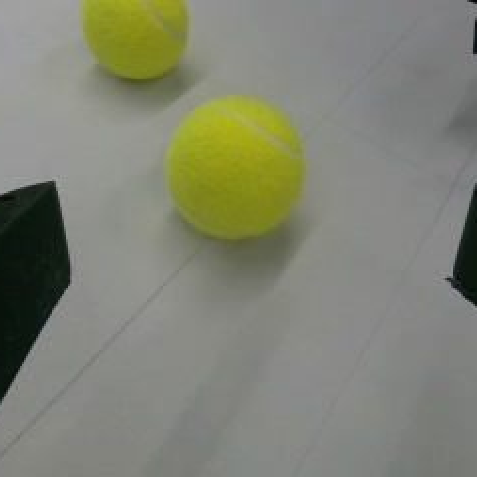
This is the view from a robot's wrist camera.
What width must the gripper clear to close on the tennis ball at pixel 233,163? No need to be exact. Say it as you would aloud. six centimetres
Compute the depth of the tennis ball at pixel 233,163 in camera coordinates. No need to be exact. Say it as you would aloud. eighteen centimetres
